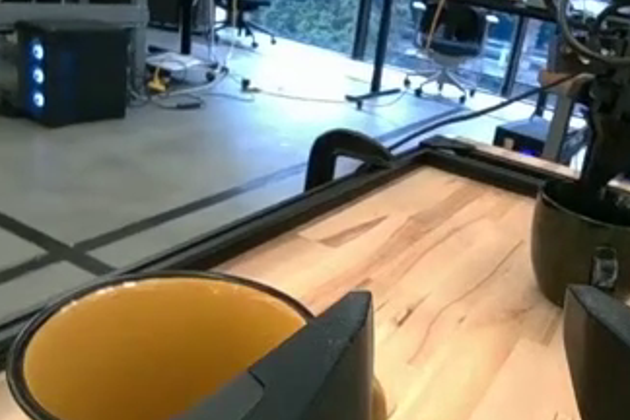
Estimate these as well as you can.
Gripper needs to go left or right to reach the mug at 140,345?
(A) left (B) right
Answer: A
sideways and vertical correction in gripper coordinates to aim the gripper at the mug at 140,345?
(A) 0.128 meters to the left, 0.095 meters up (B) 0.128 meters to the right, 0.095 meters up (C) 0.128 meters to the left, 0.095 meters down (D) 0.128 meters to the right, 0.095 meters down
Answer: C
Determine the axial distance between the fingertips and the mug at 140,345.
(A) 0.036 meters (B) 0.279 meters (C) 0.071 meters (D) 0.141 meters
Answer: D
